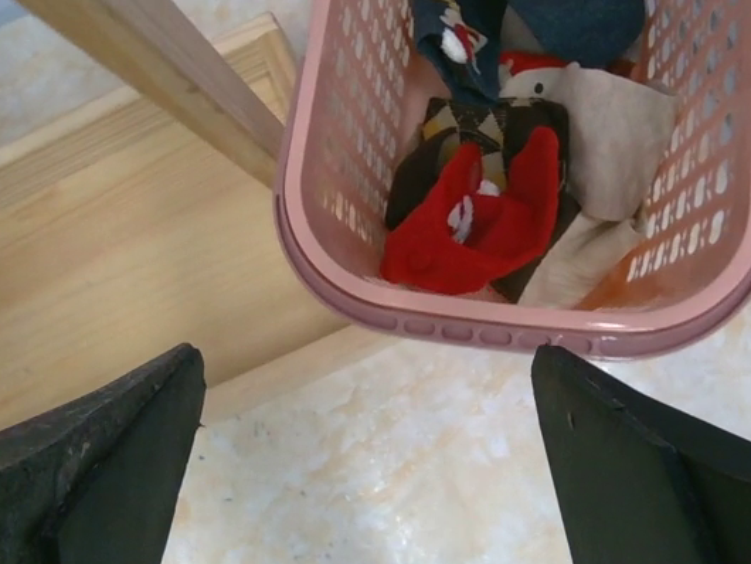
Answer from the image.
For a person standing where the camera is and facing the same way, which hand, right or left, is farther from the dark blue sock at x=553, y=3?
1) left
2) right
1
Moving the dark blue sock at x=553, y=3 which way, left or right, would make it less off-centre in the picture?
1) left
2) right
1
